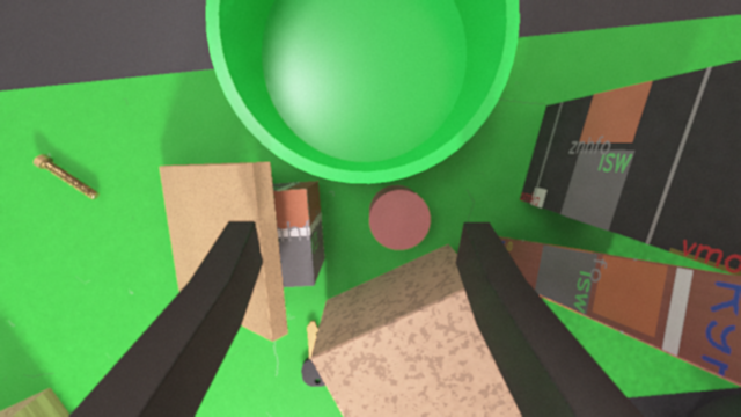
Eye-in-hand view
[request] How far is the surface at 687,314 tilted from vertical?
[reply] Approx. 0°.
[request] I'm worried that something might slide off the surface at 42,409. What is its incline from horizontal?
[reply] Approx. 90°.
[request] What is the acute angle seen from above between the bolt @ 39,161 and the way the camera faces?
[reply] Approx. 51°.
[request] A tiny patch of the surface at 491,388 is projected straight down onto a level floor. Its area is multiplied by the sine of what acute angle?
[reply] Approx. 90°.
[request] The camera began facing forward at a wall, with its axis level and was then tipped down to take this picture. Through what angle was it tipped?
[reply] Approx. 80°.
